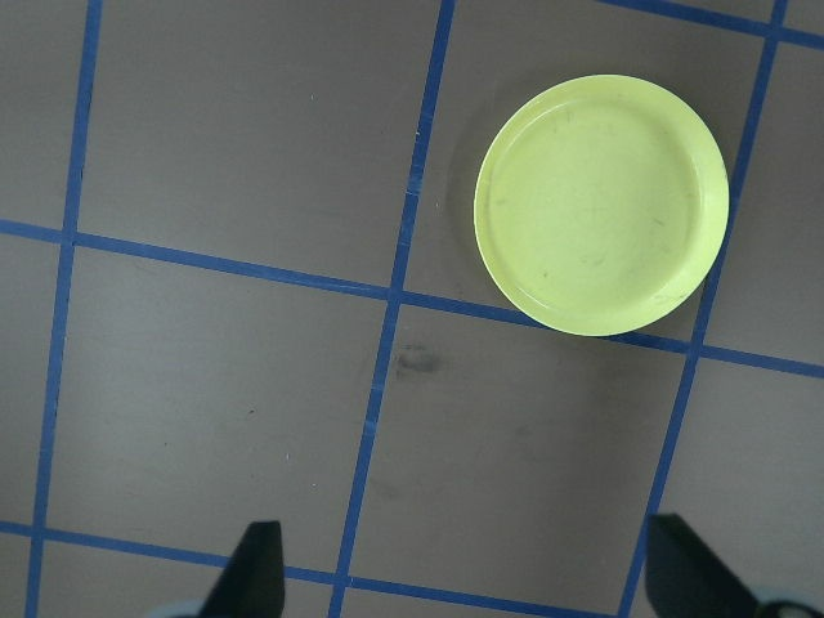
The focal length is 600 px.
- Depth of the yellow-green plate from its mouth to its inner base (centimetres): 1.2
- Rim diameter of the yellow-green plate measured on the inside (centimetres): 17.5
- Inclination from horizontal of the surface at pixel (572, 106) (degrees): 18
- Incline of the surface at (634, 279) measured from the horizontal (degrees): 3
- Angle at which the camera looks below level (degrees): 81
